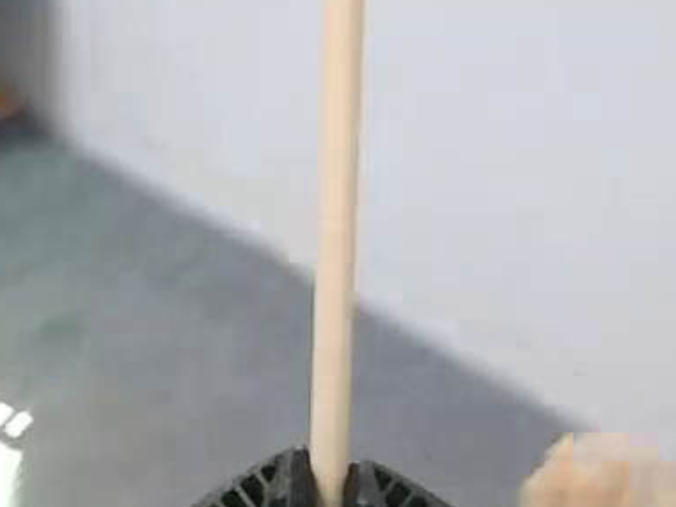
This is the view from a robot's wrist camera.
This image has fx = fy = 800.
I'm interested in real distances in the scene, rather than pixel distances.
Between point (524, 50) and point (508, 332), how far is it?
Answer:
Around 0.160 meters
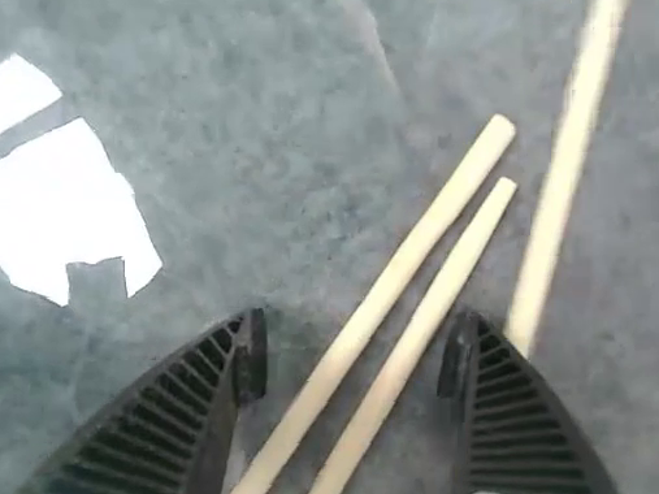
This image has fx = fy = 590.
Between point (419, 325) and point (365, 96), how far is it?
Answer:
Around 0.055 meters
